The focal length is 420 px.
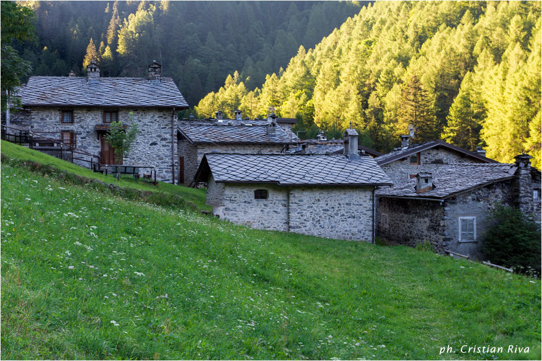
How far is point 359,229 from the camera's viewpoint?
746 inches

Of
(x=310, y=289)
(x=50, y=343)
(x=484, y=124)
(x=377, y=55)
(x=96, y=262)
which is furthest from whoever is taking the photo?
(x=377, y=55)

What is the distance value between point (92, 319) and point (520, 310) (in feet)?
31.7

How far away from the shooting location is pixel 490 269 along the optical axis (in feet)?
45.6

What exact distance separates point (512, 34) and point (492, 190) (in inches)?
1979

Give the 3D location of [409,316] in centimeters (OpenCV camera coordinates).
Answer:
(316, 311, 948)

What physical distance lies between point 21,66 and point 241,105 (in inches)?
2121

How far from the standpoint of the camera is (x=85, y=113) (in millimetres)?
26219

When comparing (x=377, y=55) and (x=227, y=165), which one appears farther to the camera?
(x=377, y=55)

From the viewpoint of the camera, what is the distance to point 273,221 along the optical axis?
18734 mm

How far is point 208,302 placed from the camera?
6996 mm

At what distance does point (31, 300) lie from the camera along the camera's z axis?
5035mm

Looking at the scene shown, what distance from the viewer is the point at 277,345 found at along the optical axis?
20.8 ft

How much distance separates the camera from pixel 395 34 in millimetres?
78938

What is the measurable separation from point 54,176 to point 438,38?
217ft

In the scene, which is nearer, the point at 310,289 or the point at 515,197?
the point at 310,289

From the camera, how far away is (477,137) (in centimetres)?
5128

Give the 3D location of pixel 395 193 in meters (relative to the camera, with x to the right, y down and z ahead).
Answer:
(6.60, 0.67, 22.11)

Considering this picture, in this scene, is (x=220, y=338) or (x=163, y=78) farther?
(x=163, y=78)

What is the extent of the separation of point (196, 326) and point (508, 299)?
341 inches

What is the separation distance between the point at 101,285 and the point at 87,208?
199 inches

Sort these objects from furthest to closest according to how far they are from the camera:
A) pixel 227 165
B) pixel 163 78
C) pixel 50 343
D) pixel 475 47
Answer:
pixel 475 47, pixel 163 78, pixel 227 165, pixel 50 343

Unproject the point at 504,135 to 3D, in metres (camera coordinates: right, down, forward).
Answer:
(24.44, -4.75, 43.56)
